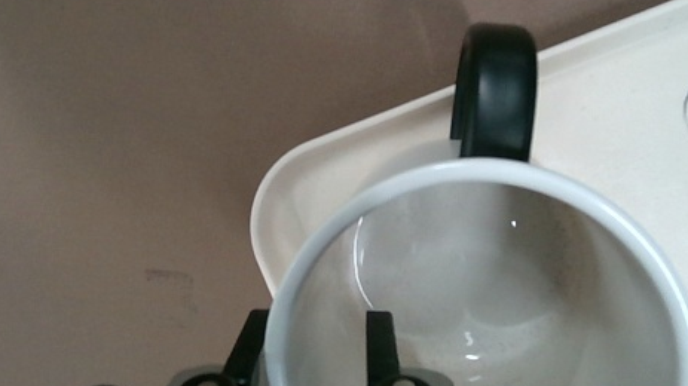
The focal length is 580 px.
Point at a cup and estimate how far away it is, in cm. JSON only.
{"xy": [516, 281], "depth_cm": 19.8}
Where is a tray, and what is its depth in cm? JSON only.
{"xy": [681, 110], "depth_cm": 19.4}
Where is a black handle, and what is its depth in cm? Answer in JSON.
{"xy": [495, 85], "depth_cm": 12.8}
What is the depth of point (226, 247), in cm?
22.2
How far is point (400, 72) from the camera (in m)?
0.206
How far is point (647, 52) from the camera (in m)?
0.192
